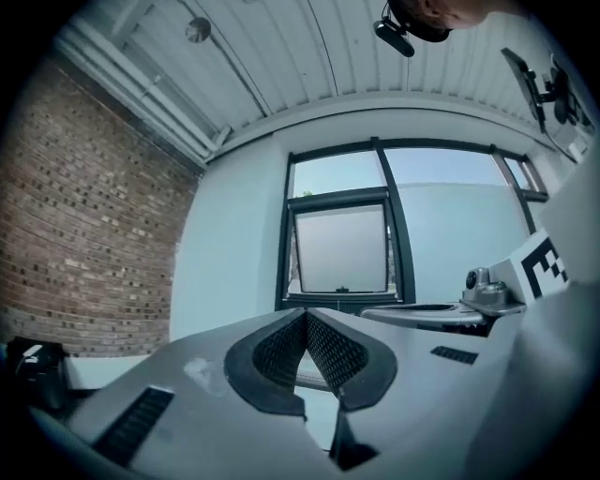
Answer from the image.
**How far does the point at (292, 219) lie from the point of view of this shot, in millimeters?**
Somewhere near 1267 mm.

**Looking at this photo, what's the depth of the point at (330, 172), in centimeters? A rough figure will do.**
Maybe 133 cm.

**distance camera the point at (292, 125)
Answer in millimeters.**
1232 mm from the camera.

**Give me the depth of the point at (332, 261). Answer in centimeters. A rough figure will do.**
Its depth is about 128 cm.

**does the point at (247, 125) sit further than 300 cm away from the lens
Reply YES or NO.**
NO

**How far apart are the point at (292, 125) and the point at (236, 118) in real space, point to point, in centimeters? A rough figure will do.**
Just about 71 cm.

